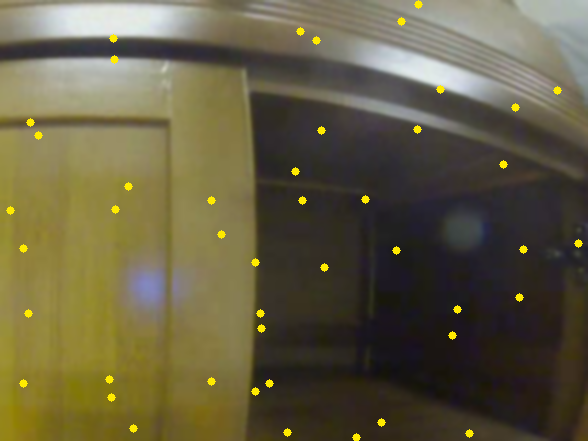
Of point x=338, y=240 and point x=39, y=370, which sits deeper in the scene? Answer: Point x=338, y=240.
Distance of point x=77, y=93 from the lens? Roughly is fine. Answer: Approx. 20cm.
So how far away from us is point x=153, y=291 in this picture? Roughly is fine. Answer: Approx. 19cm.
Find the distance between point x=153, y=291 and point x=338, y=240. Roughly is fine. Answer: Approx. 73cm.
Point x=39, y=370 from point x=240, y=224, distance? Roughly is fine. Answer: Approx. 12cm.
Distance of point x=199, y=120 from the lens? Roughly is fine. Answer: Approx. 22cm.
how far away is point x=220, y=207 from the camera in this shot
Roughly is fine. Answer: Approx. 21cm.
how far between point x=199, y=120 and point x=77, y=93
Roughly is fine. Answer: Approx. 6cm.
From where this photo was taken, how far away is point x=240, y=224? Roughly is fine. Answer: Approx. 21cm.
